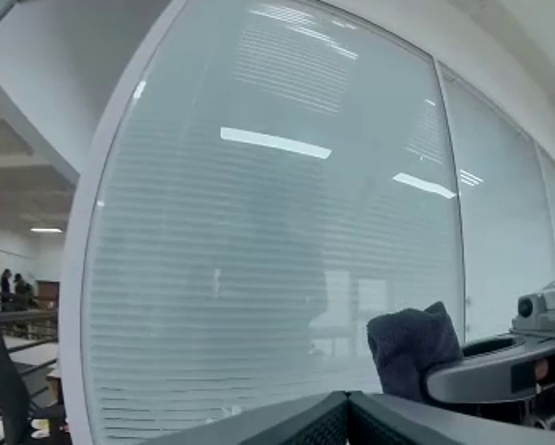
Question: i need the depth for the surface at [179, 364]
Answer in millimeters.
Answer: Approximately 469 mm.

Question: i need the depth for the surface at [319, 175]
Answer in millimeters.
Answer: Approximately 645 mm.

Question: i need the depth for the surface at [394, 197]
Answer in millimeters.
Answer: Approximately 677 mm.

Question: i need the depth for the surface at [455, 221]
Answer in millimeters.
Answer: Approximately 711 mm.

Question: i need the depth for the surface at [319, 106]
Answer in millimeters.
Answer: Approximately 707 mm.

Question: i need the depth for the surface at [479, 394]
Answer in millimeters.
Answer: Approximately 89 mm.

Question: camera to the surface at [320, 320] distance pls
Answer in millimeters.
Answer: 546 mm.

